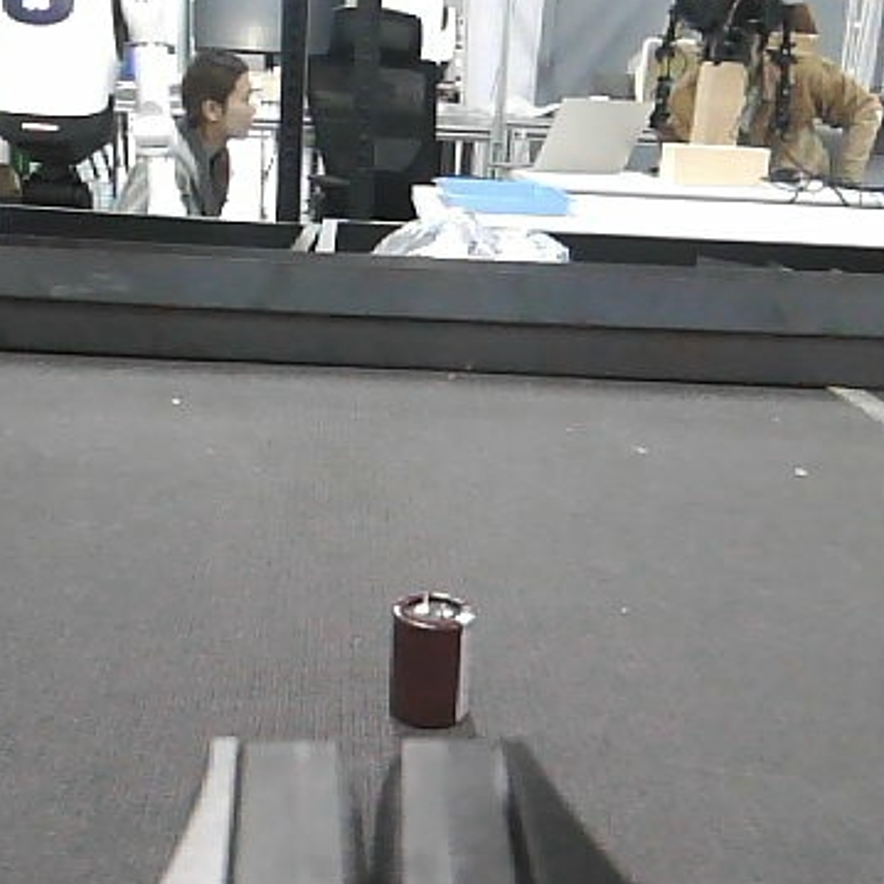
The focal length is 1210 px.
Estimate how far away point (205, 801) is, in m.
0.102
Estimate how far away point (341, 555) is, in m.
0.599
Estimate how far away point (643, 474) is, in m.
0.729
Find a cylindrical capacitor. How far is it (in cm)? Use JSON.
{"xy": [432, 661], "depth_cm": 44.1}
